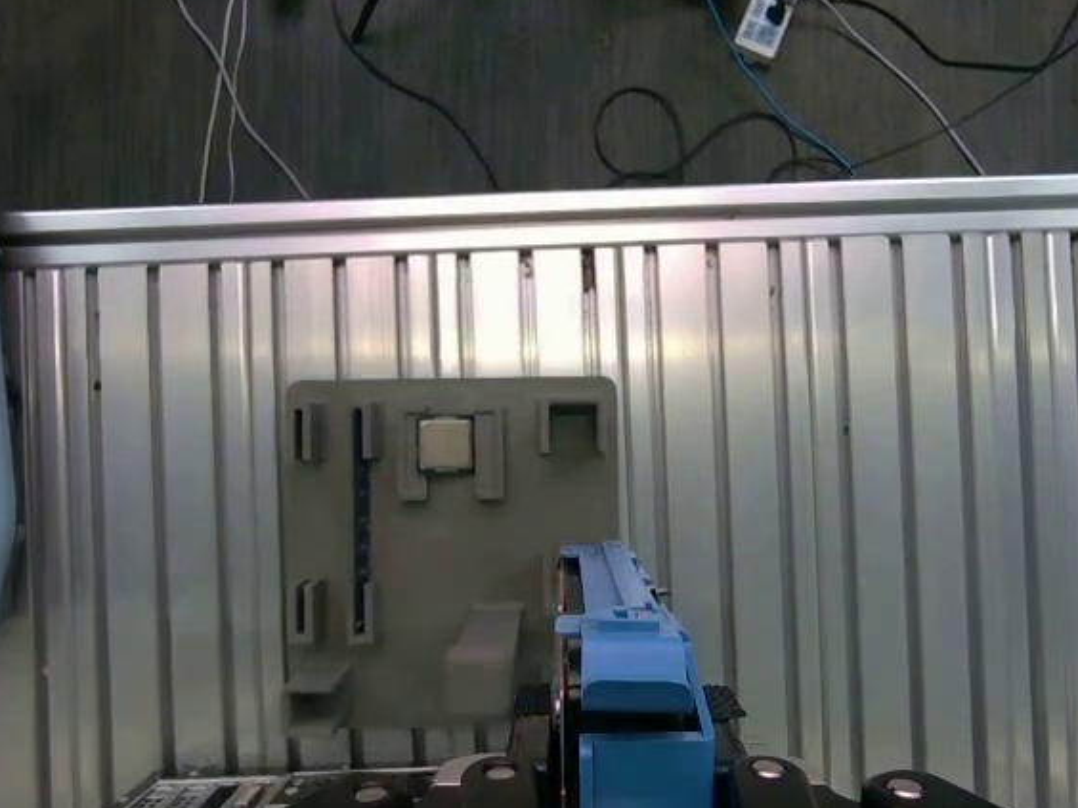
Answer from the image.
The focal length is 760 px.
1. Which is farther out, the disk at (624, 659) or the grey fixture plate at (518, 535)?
The grey fixture plate
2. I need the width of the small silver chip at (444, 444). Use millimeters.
33 mm
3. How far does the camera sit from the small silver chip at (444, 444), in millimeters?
467 mm
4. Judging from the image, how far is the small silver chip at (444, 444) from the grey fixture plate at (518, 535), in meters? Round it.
0.07 m
